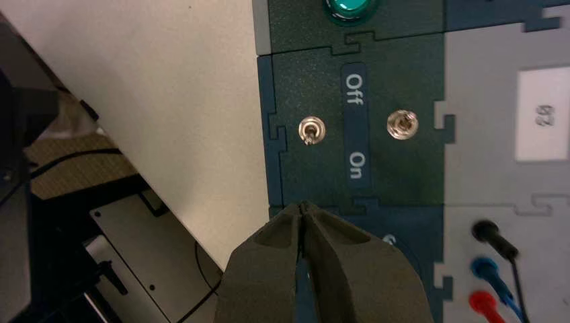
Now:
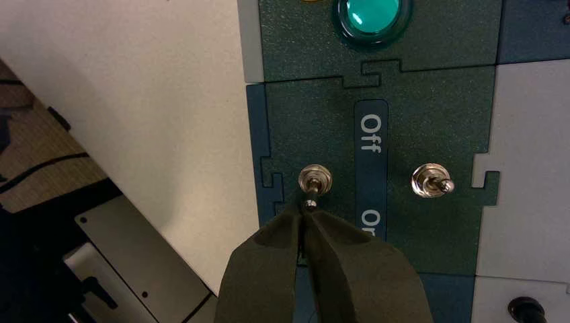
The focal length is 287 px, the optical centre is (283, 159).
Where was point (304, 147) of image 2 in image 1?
[302, 104]
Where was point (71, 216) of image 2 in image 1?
[88, 209]
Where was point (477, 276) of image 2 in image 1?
[445, 205]
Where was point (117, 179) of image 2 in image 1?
[137, 163]
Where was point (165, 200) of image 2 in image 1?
[180, 179]
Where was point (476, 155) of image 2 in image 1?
[436, 102]
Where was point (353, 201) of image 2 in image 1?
[342, 146]
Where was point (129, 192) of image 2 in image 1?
[147, 174]
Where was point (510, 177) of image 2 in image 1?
[463, 118]
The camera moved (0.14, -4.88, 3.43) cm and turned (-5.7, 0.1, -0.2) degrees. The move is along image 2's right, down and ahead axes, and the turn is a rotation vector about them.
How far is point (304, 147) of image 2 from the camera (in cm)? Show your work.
In image 1: (302, 104)
Lens distortion: small
Without the rotation = (302, 104) rotated by (5.7, -0.1, 0.2) degrees = (302, 74)
Shift in y = 74 - 147 = -73 px
Pixels from centre = 74 - 159 = -85 px
Depth = (focal length * move down - pixels from centre * move ahead) / shift = (287 * (-4.88) - (-85) * 3.43) / (-73) = (-1400.56 - (-291.55)) / (-73) = -1109.01 / (-73) = 15.2 cm
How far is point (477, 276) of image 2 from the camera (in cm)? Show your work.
In image 1: (445, 205)
Lens distortion: small
Without the rotation = (445, 205) rotated by (5.7, -0.1, 0.2) degrees = (442, 177)
Shift in y = 177 - 276 = -99 px
Pixels from centre = 177 - 159 = 18 px
Depth = (focal length * move down - pixels from centre * move ahead) / shift = (287 * (-4.88) - 18 * 3.43) / (-99) = (-1400.56 - 61.74) / (-99) = -1462.3 / (-99) = 14.8 cm
